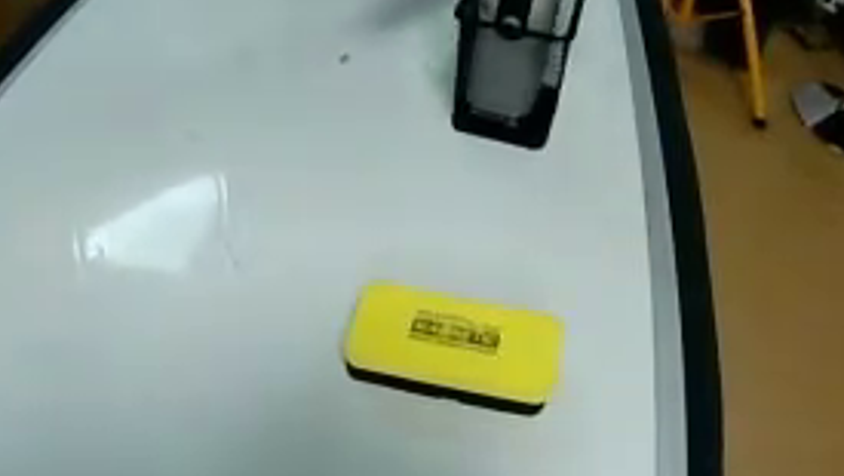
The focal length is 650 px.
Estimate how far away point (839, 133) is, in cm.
170.5
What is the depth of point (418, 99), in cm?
49.1
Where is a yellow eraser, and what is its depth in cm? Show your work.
Location: (422, 342)
Endpoints: (351, 326), (558, 369)
Apparent size = sqrt((558 - 351)**2 + (369 - 326)**2) = 211 px
Real size ~ 10.9 cm
Distance = focal length * real size / apparent size = 650 * 10.9 / 211 = 33.6 cm
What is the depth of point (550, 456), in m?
0.317
